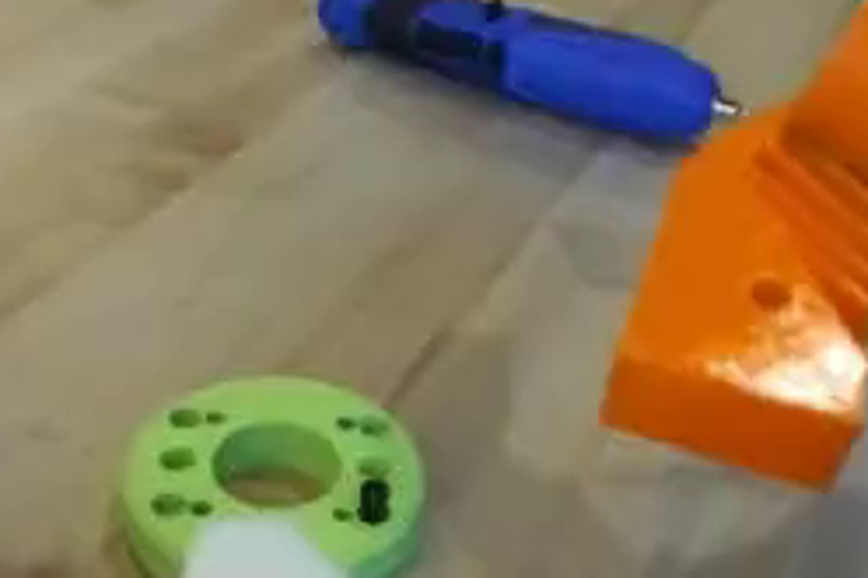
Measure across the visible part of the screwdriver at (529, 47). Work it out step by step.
Real span: about 4.2 cm
Edge pixels: (517, 99), (538, 14)
Apparent span = sqrt((538 - 517)^2 + (99 - 14)^2) = 88 px
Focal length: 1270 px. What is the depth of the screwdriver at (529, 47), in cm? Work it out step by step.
Distance from the camera = focal length * real span / apparent span = 1270 * 4.2 / 88 = 60.6 cm
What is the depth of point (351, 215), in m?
0.537
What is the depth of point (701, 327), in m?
0.190
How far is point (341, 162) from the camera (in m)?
0.570
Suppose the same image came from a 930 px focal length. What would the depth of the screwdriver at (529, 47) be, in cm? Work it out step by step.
Distance from the camera = focal length * real span / apparent span = 930 * 4.2 / 88 = 44.4 cm
